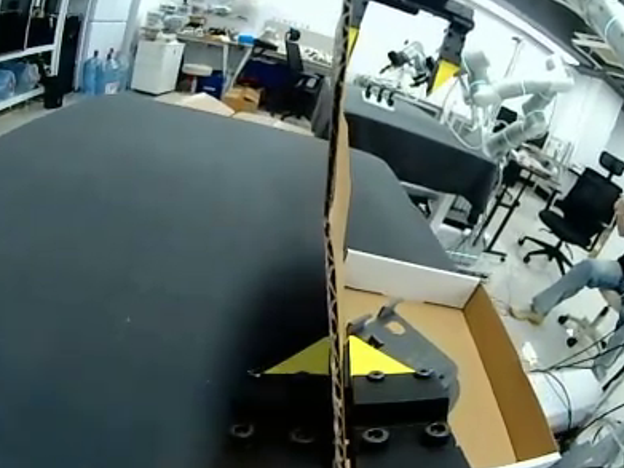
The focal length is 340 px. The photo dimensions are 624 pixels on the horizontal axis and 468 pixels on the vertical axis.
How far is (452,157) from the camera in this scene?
1233 mm

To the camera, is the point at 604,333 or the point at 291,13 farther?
the point at 291,13

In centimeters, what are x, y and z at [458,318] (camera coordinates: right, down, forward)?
(14.2, 8.5, 30.2)

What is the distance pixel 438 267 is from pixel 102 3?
4.240m

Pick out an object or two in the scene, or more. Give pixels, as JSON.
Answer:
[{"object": "cardboard", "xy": [339, 358]}, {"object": "lid", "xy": [342, 213]}]

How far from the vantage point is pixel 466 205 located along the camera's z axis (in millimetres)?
1643

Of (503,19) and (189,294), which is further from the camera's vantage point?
(503,19)

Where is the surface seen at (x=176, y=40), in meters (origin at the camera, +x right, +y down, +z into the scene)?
(-1.761, -2.386, 3.496)

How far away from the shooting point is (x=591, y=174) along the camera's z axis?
2.307m

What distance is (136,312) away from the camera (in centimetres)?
21.1

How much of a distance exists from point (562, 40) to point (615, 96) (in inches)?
68.63

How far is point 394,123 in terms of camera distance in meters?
1.201

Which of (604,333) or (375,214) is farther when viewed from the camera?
(604,333)

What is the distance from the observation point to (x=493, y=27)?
390.2cm

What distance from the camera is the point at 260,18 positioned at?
13.046 feet

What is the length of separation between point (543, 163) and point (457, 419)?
2.538 m

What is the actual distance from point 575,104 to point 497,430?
6442 millimetres

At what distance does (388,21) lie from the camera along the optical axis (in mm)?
3942
